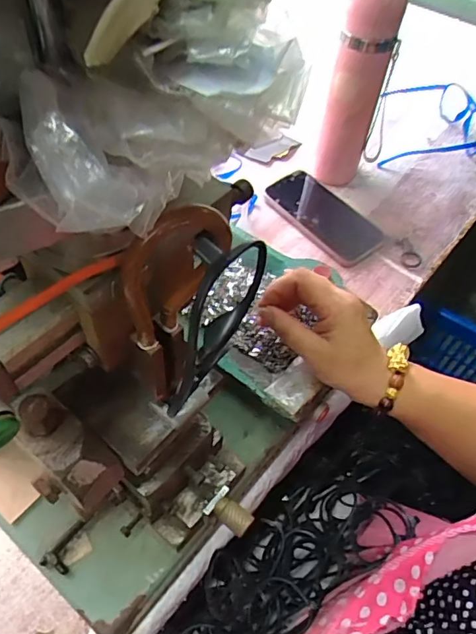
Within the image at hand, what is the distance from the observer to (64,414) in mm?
276

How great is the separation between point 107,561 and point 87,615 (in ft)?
0.123

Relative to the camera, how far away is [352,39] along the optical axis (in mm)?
551

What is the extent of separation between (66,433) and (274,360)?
231 millimetres

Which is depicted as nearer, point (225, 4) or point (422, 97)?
point (225, 4)

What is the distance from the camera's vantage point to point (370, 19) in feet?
1.757

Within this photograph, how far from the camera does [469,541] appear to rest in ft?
0.926

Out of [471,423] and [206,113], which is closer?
[206,113]

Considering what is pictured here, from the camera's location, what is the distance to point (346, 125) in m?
0.649

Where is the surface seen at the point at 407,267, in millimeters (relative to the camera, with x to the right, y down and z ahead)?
(207, -60, 623)

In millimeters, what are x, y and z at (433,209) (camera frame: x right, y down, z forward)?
(261, -143, 685)

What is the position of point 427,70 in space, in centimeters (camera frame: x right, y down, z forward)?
(40.1, -52.1, 109.9)

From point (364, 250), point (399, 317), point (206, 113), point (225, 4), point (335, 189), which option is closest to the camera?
point (225, 4)

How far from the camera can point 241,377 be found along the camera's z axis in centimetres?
43.3

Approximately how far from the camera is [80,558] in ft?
1.197

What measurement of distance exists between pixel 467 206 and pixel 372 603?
1.824ft

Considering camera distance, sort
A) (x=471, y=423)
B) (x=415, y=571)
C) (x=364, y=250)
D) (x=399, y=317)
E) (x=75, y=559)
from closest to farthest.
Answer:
1. (x=415, y=571)
2. (x=75, y=559)
3. (x=471, y=423)
4. (x=399, y=317)
5. (x=364, y=250)

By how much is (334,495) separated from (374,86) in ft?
1.584

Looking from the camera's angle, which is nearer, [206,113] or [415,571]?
[206,113]

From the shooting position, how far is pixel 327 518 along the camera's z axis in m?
0.578

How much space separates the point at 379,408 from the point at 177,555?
0.652 ft

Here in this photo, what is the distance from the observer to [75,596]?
0.351m

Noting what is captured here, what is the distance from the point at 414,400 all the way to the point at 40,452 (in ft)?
0.952
